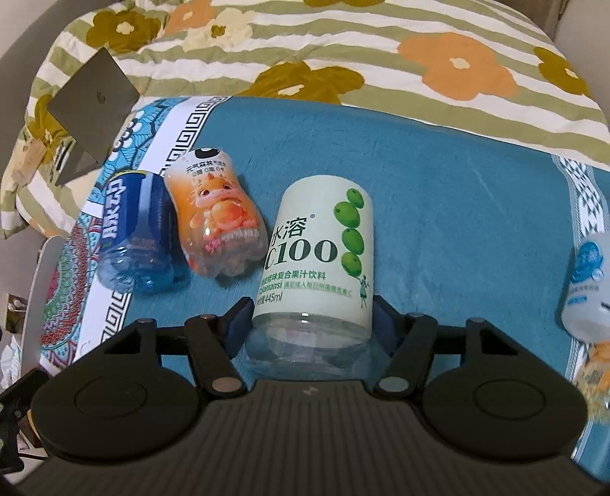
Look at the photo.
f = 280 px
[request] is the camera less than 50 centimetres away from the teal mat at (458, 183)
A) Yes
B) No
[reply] A
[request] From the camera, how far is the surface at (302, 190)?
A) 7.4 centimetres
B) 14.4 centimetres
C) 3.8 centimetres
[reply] B
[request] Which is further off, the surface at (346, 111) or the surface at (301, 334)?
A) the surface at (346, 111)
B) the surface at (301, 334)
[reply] A
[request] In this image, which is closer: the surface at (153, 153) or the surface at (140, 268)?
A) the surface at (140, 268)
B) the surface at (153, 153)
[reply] A
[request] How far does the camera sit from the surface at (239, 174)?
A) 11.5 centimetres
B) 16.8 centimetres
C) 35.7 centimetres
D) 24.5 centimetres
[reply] D
